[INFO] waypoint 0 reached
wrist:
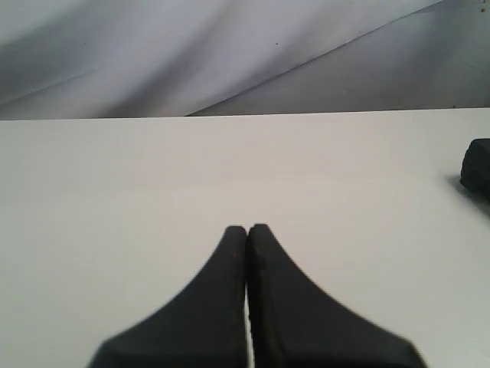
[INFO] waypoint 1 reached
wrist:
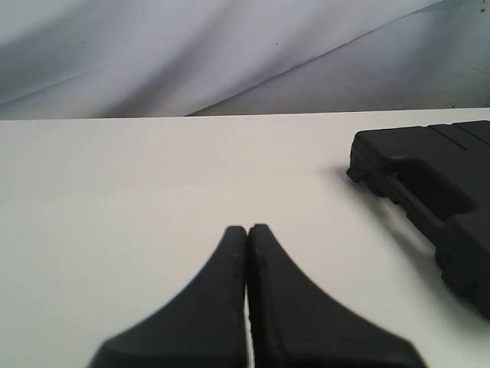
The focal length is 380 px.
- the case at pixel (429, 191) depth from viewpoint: 424 mm.
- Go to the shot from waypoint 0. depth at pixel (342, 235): 413 mm.
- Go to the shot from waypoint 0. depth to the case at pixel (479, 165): 445 mm.
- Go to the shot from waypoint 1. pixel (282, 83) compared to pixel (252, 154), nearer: Pixel (252, 154).
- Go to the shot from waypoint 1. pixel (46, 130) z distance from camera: 633 mm.
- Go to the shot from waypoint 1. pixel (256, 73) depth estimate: 927 mm.
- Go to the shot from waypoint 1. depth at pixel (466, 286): 328 mm.
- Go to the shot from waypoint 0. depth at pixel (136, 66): 883 mm.
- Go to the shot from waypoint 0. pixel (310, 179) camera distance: 506 mm.
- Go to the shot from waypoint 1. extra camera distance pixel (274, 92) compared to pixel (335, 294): 618 mm.
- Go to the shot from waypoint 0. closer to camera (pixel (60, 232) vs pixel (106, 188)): Pixel (60, 232).
